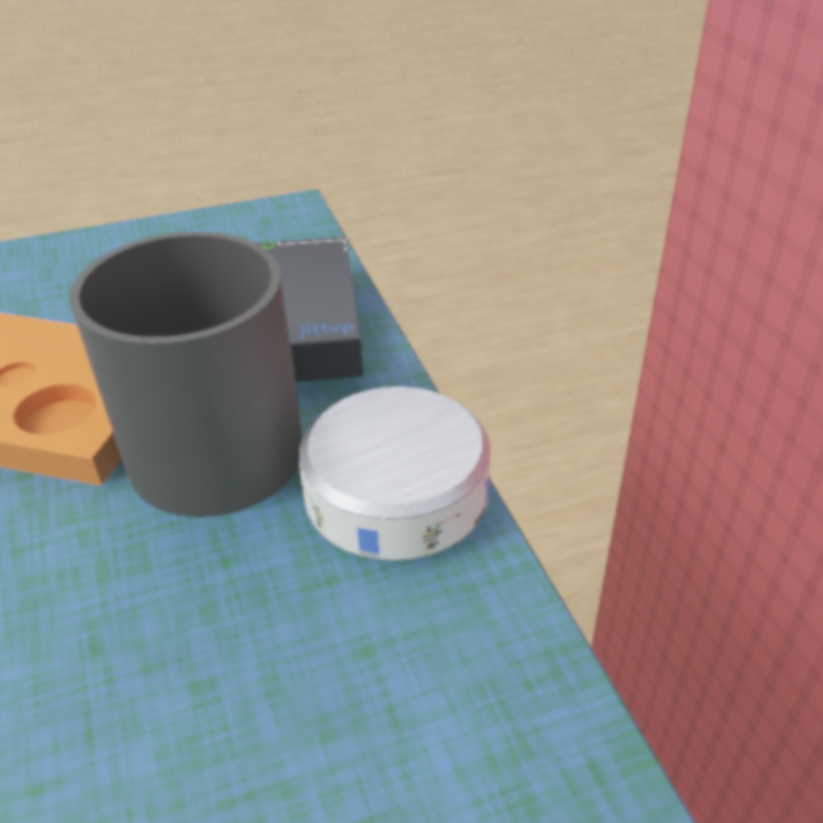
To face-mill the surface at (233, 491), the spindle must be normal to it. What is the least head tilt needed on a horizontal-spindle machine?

1 degree

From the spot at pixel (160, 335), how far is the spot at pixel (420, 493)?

15.7 cm

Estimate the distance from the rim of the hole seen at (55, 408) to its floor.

1.1 cm

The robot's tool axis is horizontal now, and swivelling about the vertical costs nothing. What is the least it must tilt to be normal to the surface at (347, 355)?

0 degrees

